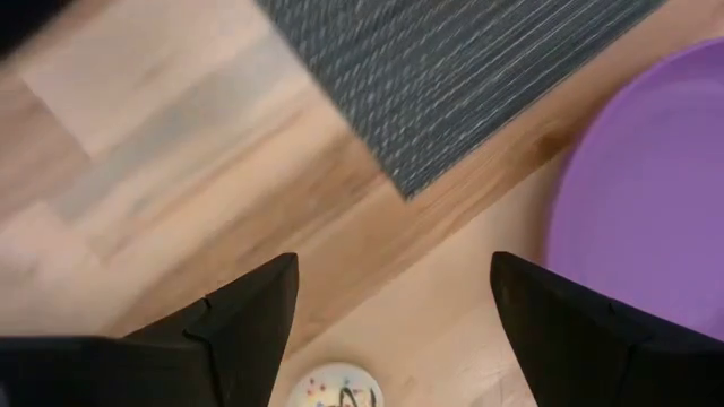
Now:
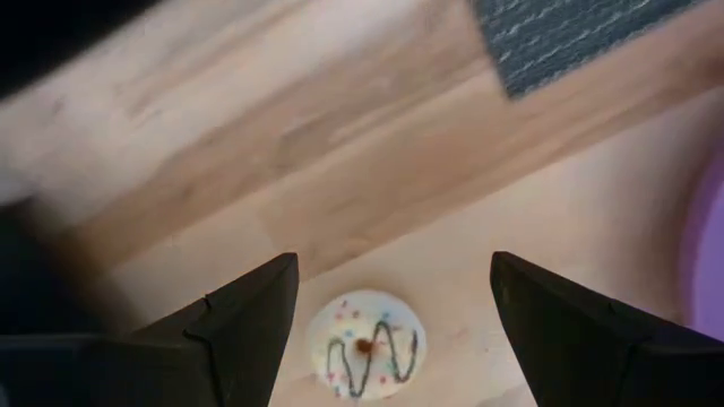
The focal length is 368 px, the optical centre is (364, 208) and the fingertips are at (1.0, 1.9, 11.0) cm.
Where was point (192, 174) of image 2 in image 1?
[172, 296]
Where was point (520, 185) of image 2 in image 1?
[427, 259]
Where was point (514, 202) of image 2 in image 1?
[422, 276]
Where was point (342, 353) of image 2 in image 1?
out of view
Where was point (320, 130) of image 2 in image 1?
[265, 248]
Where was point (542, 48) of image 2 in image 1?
[420, 162]
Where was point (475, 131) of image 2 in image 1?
[387, 225]
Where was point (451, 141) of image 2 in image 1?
[371, 236]
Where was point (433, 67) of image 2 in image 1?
[346, 186]
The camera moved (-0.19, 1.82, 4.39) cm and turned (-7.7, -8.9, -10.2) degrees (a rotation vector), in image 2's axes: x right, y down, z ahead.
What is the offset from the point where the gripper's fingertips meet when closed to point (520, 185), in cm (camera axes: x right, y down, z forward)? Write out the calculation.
In image 1: (427, 259)
Lens distortion: small
With the camera's turn undone = (427, 259) rotated by (7.7, 8.9, 10.2) degrees = (481, 226)
Disparity in y = 226 - 185 = 41 px
Pixels from centre = 226 - 208 = 18 px
Depth = (focal length × move down - pixels from centre × move ahead) / disparity = (368 × 1.82 - 18 × 4.39) / 41 = (669.76 - 79.02) / 41 = 590.74 / 41 = 14.4 cm
Right of the camera = (x - centre x) × depth / focal length = (520 - 364) × 14.4 / 368 = 6.1 cm
Down from the camera = (y - centre y) × depth / focal length = (185 - 208) × 14.4 / 368 = -0.9 cm
Offset = (right, down, depth) - fingertips = (6.1, -0.9, 14.4) - (1.0, 1.9, 11.0) = (5.1, -2.8, 3.4) cm
Between the fingers? no
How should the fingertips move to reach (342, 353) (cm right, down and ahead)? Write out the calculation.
In image 1: out of view, so can't triangulate
Depth ≈ 17.6 cm
Right of the camera = (x - centre x) × depth / focal length = (342 - 364) × 17.6 / 368 = -1.1 cm
Down from the camera = (y - centre y) × depth / focal length = (353 - 208) × 17.6 / 368 = 6.9 cm
Offset = (right, down, depth) - fingertips = (-1.1, 6.9, 17.6) - (1.0, 1.9, 11.0) = (-2.1, 5.0, 6.6) cm
Between the fingers? no
